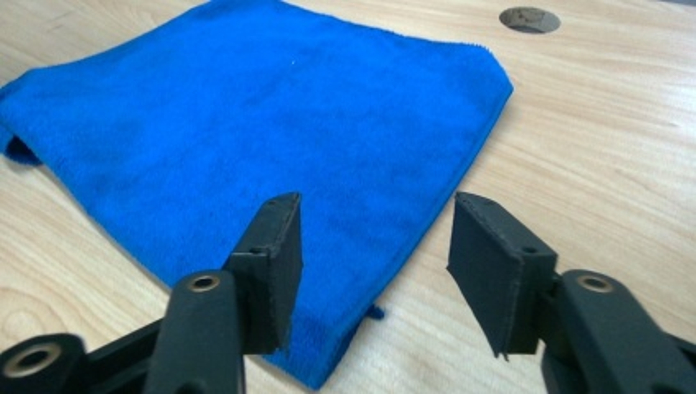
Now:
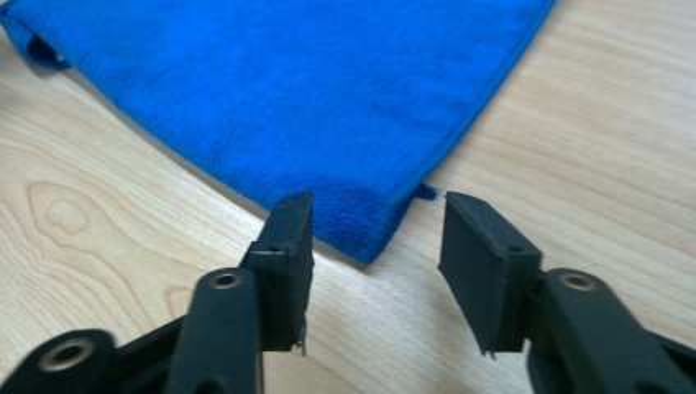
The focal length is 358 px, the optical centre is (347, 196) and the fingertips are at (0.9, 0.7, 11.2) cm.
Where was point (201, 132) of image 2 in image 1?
[167, 247]
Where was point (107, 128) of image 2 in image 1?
[76, 231]
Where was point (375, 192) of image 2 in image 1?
[322, 323]
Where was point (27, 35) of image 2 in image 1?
[7, 135]
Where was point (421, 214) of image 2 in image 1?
[370, 335]
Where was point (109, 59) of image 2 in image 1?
[85, 166]
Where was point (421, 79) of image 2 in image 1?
[375, 195]
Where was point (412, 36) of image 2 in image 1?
[370, 151]
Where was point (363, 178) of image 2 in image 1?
[314, 306]
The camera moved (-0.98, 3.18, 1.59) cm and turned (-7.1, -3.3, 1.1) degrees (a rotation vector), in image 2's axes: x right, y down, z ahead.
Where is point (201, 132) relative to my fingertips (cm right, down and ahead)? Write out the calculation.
Same point in image 1: (167, 247)
Lens distortion: small
Without the rotation = (167, 247) rotated by (7.1, 3.3, -1.1) degrees = (194, 205)
Parallax in y = 205 - 132 = 73 px
Pixels from centre = 205 - 196 = 9 px
Depth = (focal length * move down - pixels from centre * move ahead) / parallax = (358 * 3.18 - 9 * 1.59) / 73 = (1138.44 - 14.31) / 73 = 1124.13 / 73 = 15.4 cm
Right of the camera = (x - centre x) * depth / focal length = (201 - 347) * 15.4 / 358 = -6.3 cm
Down from the camera = (y - centre y) * depth / focal length = (132 - 196) * 15.4 / 358 = -2.8 cm
Offset = (right, down, depth) - fingertips = (-6.3, -2.8, 15.4) - (0.9, 0.7, 11.2) = (-7.2, -3.5, 4.2) cm
Is that point where the fingertips would close? no
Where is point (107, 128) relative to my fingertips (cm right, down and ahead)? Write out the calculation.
Same point in image 1: (76, 231)
Lens distortion: small
Without the rotation = (76, 231) rotated by (7.1, 3.3, -1.1) degrees = (109, 191)
Parallax in y = 191 - 128 = 63 px
Pixels from centre = 191 - 196 = -5 px
Depth = (focal length * move down - pixels from centre * move ahead) / parallax = (358 * 3.18 - (-5) * 1.59) / 63 = (1138.44 - (-7.95)) / 63 = 1146.39 / 63 = 18.2 cm
Right of the camera = (x - centre x) * depth / focal length = (107 - 347) * 18.2 / 358 = -12.2 cm
Down from the camera = (y - centre y) * depth / focal length = (128 - 196) * 18.2 / 358 = -3.5 cm
Offset = (right, down, depth) - fingertips = (-12.2, -3.5, 18.2) - (0.9, 0.7, 11.2) = (-13.1, -4.2, 7.0) cm
Is that point where the fingertips would close? no
